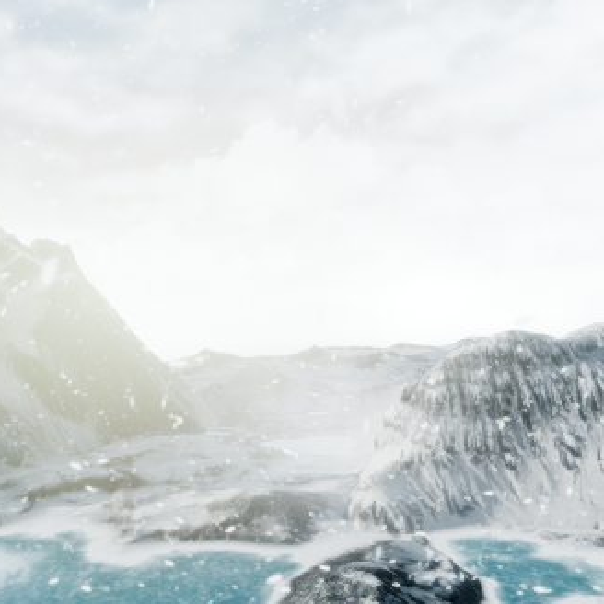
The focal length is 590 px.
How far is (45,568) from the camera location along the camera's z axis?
15.7m

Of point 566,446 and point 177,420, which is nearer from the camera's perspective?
point 566,446

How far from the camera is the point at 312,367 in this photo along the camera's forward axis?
72619mm

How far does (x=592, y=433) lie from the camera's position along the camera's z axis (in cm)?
2020

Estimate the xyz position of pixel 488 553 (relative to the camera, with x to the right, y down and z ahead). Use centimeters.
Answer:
(446, 626, 1633)

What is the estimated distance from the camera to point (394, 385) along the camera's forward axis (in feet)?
151

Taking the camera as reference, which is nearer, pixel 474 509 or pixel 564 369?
pixel 474 509

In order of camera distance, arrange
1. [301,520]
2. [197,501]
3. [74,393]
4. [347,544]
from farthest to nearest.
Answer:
[74,393] > [197,501] > [301,520] > [347,544]

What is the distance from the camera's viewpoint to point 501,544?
17.0 metres

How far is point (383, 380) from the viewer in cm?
5034

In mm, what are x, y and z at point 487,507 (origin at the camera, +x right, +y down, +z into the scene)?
(5060, 5851, 18597)

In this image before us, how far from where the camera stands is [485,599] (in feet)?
43.5

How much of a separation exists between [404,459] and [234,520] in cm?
582

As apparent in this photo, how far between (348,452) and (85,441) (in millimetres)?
13512

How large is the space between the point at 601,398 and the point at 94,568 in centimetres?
1617

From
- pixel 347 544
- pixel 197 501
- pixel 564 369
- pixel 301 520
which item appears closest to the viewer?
pixel 347 544

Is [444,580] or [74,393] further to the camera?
[74,393]

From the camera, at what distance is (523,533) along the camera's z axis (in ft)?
57.0

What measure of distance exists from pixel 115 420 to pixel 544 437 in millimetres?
22441

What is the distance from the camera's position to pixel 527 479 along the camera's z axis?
19.5 meters

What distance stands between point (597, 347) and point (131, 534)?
17.0 metres

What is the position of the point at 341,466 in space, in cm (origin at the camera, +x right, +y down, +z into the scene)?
(143, 701, 2641)

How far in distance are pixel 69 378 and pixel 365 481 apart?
2069 centimetres
